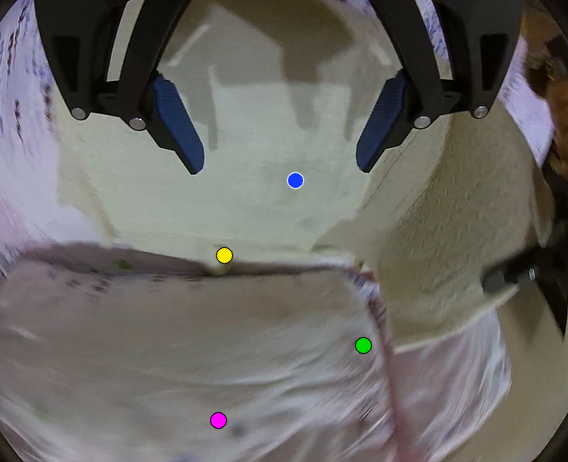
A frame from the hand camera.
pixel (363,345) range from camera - 22.7 centimeters
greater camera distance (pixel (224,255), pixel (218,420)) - Pixel (224,255)
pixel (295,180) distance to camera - 18.6 centimeters
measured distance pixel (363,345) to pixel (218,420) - 17.3 centimeters
